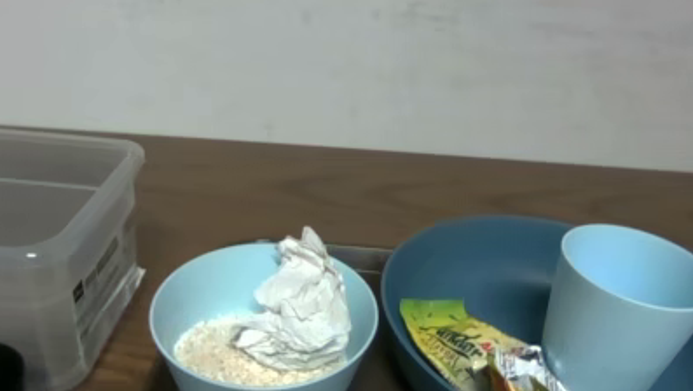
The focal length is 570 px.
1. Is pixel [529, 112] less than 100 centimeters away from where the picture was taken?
yep
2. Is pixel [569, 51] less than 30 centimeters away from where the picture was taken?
nope
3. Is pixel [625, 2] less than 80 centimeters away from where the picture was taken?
yep
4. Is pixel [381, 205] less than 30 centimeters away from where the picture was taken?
nope
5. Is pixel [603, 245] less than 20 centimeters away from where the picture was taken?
nope
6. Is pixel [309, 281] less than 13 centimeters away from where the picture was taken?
nope
